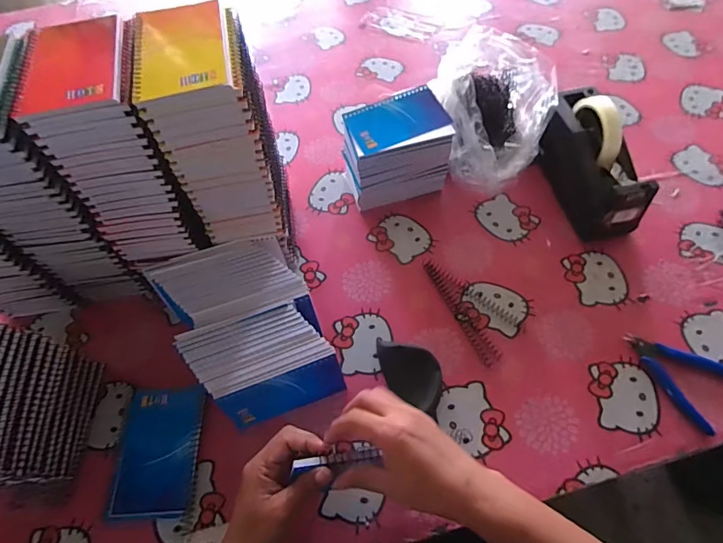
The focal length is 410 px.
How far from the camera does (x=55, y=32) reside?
0.397 m

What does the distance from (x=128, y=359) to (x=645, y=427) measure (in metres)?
0.619

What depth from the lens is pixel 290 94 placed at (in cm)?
76.7

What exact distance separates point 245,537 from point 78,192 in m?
0.356

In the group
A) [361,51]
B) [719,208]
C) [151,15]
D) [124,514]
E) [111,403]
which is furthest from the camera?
[361,51]

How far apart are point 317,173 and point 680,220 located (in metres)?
0.530

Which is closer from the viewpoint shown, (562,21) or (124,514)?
(124,514)

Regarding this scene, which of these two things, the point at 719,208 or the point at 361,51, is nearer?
the point at 719,208

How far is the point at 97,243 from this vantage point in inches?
18.65

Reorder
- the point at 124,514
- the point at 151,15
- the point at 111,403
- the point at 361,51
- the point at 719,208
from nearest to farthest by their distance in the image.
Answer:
the point at 151,15, the point at 124,514, the point at 111,403, the point at 719,208, the point at 361,51

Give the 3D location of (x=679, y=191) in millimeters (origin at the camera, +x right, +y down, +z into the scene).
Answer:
(462, -116, 603)

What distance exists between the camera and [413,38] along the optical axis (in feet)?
2.710

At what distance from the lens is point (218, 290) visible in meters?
0.485

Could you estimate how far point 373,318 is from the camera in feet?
1.769

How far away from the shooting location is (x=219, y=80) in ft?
1.138

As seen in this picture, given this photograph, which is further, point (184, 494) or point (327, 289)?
point (327, 289)

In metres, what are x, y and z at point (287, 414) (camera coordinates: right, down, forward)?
(-0.086, 0.166, 0.482)

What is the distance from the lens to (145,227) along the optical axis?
0.464m

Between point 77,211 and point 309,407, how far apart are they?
0.329m

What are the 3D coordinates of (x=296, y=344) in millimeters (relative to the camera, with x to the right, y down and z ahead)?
(-69, 79, 445)

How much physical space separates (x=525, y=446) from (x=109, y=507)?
1.492 ft

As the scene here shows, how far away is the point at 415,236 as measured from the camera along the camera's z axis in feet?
1.955

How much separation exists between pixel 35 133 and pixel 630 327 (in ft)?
2.146
